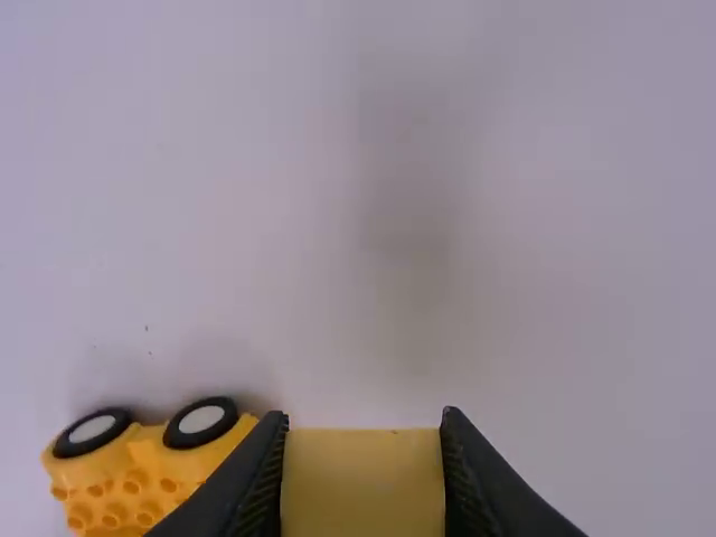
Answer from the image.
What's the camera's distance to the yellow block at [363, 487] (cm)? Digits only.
8.3

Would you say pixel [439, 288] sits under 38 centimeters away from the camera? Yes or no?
yes

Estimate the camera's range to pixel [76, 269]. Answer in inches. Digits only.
6.7

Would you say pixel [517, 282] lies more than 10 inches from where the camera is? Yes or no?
no

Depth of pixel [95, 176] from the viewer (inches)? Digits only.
6.1

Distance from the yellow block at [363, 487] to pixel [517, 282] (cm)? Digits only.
9.4

